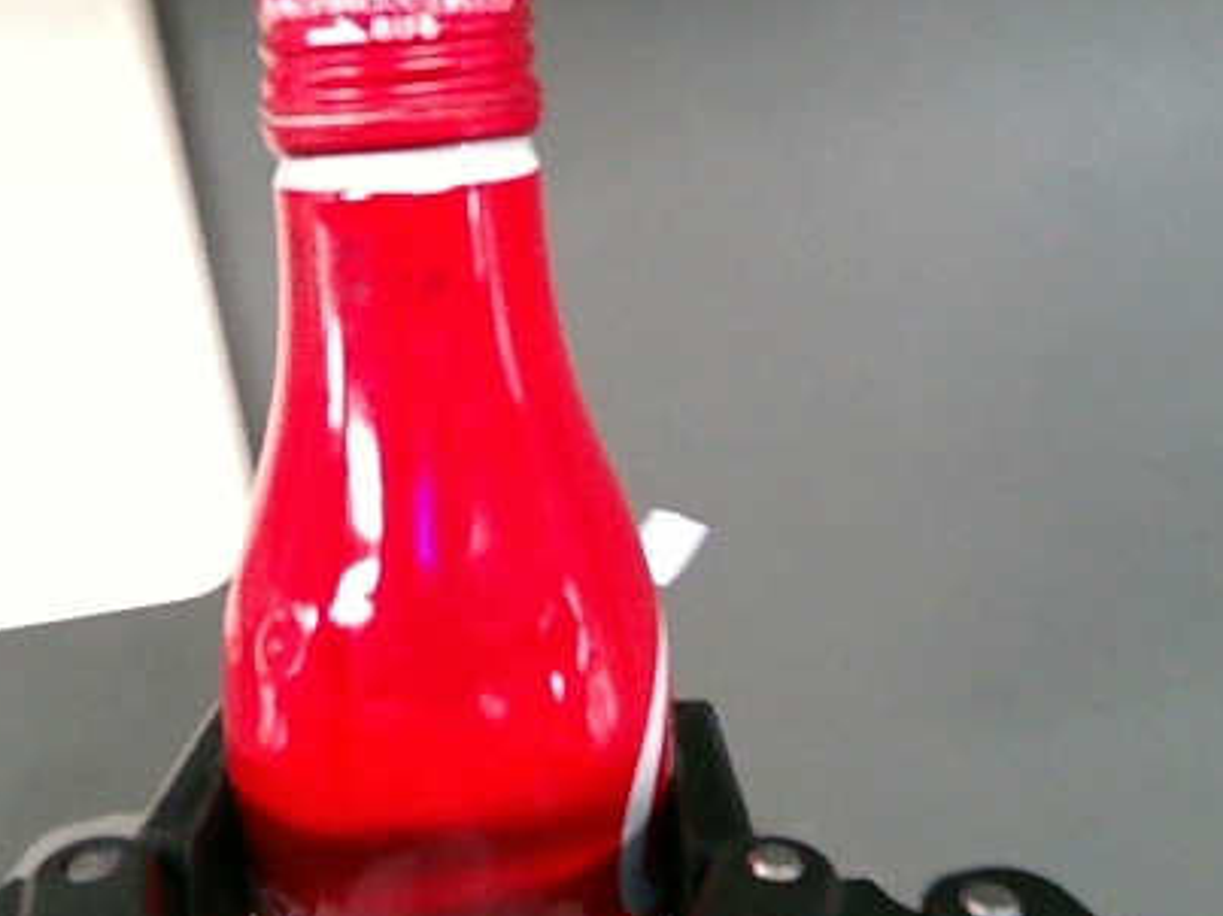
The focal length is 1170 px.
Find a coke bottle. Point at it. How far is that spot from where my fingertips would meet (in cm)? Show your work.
Where the fingertips would meet: at (450, 758), depth ≈ 15.5 cm
Coke bottle: at (444, 629), depth ≈ 10.6 cm
Forward = object depth - fingertip depth = 10.6 - 15.5 = -4.9 cm
Right of the fingertips ≈ 0.3 cm
Down from the fingertips ≈ -2.9 cm
Straight-line distance = √(forward² + right² + down²) = √((-4.9)² + 0.3² + (-2.9)²) = 5.7 cm
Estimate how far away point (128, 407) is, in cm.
45.2
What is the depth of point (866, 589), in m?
0.455
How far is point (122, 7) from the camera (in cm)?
43.5
